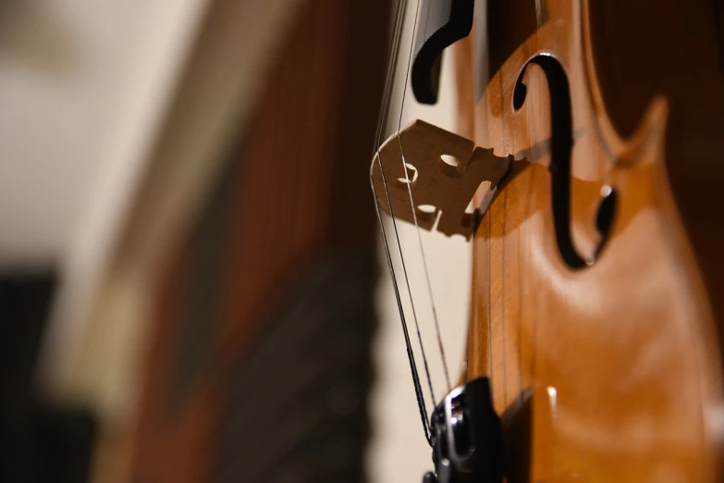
(1) Which one's further back, the spot at 483,414 or the violin bridge?
Solution: the violin bridge
(2) How far off is the violin f-hole located at 563,162 from whoever took this picture? Roughly is fine. Write numbers in words.
Solution: twenty-six centimetres
(3) Give me the depth of the spot at 561,216. Roughly is fine. Write numbers in words.
Solution: twenty-six centimetres
